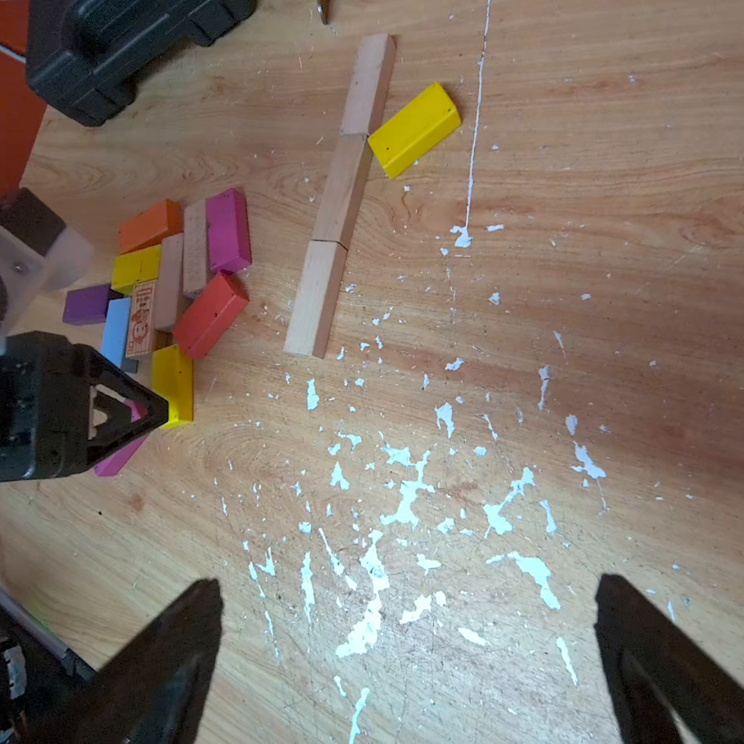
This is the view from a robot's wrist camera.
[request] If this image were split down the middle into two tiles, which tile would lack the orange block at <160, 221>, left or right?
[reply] Right.
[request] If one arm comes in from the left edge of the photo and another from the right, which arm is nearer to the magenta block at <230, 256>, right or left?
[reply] Left.
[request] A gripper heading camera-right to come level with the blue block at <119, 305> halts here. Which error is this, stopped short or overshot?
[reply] Overshot.
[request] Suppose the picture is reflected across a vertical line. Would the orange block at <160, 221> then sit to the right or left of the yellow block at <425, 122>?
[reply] Right.
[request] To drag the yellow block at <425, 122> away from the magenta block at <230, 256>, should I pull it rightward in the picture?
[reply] Yes.
